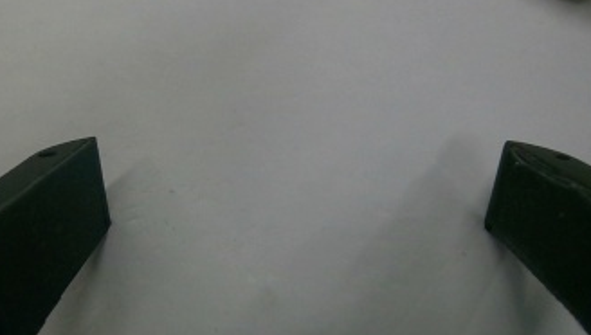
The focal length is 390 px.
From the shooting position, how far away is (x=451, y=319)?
0.090 metres

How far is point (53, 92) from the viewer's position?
0.346 ft

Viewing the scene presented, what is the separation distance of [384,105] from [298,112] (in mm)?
25

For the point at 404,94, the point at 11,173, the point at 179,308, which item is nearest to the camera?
the point at 11,173

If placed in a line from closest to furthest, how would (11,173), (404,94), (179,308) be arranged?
(11,173) < (179,308) < (404,94)

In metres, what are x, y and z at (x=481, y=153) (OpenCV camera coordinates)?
(0.050, -0.004, 0.108)

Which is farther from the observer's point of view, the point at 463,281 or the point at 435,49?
the point at 435,49

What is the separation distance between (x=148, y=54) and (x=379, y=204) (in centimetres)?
7.8

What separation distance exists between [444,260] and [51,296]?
0.083m

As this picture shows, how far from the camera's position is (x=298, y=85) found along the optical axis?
0.369 ft

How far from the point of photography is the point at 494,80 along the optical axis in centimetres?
11.9

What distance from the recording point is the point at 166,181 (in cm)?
9.8

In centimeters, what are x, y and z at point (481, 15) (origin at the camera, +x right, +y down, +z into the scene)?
(6.0, -4.9, 12.9)

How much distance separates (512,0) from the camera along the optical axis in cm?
13.3

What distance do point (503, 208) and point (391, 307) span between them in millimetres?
32

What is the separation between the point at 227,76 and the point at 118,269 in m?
0.059

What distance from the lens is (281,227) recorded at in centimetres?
9.5

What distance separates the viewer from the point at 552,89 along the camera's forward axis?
4.69 inches

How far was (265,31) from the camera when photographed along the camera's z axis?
4.71 inches

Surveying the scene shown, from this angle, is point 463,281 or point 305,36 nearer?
point 463,281

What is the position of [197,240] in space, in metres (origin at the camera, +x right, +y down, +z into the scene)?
(-0.024, 0.017, 0.093)

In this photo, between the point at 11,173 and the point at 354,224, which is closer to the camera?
the point at 11,173
